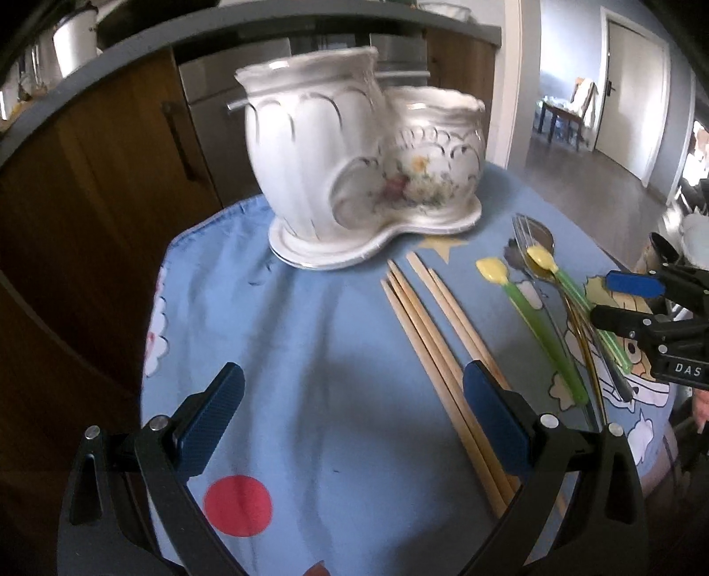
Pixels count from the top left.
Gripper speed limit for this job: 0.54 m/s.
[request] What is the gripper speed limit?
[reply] 0.54 m/s
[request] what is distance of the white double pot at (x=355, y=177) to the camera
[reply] 5.6 in
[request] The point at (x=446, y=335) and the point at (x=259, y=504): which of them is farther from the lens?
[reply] The point at (x=446, y=335)
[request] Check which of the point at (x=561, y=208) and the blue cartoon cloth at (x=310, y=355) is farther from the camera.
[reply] The point at (x=561, y=208)
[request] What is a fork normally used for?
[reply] Picking up and eating food.
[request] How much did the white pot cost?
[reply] The photo can't show what the pot cost, so I can't tell.
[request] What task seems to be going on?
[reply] It looks like chopsticks and other utensils are being sorted or put into the white holder.
